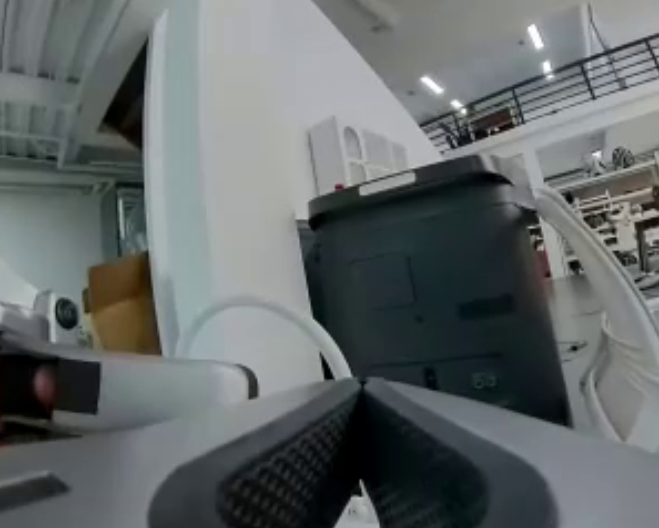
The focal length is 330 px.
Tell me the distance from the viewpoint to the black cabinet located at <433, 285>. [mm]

About 689 mm from the camera.

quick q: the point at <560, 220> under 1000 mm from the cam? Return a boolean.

True

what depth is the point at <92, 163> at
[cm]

313.6 cm from the camera.

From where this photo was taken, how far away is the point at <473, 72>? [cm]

Maybe 503.7 cm.

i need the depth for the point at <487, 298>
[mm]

646 mm from the camera.

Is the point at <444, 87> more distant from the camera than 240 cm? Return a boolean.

True

